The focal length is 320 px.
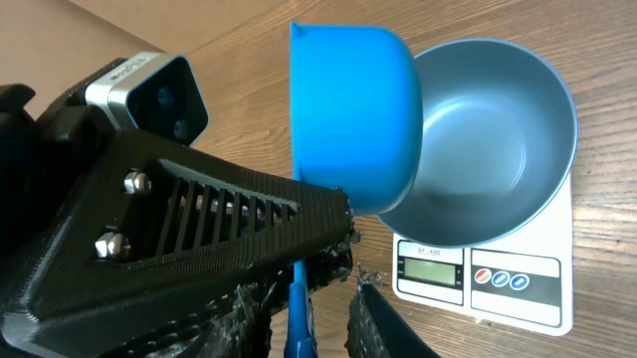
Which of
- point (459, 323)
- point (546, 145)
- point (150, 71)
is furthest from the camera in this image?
point (459, 323)

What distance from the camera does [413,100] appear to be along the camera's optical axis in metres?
0.109

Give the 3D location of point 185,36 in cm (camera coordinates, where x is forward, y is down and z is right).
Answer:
(74.5, -32.8, -30.3)

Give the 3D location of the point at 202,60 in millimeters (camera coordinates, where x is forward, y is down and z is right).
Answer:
(762, -279, -269)

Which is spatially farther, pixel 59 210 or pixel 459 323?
pixel 459 323

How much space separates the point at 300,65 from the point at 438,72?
0.226 m

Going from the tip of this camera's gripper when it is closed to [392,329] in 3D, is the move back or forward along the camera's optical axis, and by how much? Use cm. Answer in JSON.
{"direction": "back", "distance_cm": 3.1}

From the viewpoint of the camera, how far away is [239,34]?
0.679 meters

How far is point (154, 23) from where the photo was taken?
712 millimetres

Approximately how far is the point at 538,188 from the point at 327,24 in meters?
0.398

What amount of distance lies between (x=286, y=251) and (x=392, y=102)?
5.9 cm

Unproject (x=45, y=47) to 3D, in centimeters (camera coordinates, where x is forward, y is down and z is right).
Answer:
(66.7, -27.2, -56.4)

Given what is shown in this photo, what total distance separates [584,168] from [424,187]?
13.3 centimetres

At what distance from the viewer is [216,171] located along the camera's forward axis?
100 millimetres

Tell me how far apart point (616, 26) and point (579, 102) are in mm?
71

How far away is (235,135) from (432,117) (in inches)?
15.55

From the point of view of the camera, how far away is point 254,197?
0.099 meters

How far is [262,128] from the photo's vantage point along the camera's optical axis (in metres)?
0.566

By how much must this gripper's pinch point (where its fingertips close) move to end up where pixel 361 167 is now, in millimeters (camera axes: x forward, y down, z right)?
(15, -38, 16)

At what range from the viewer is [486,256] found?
0.957 feet

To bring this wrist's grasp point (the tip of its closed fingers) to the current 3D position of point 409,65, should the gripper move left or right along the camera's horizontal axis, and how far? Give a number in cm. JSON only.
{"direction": "right", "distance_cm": 3.3}

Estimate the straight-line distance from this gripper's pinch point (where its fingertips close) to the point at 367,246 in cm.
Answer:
30.7

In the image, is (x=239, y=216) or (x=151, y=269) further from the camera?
(x=239, y=216)

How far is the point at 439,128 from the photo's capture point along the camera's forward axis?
0.324 metres

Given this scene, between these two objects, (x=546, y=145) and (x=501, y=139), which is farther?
(x=501, y=139)

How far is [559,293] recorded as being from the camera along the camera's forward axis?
25.6 cm

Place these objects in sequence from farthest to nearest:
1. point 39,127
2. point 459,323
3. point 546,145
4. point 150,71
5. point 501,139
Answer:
point 459,323 > point 501,139 > point 546,145 > point 150,71 > point 39,127
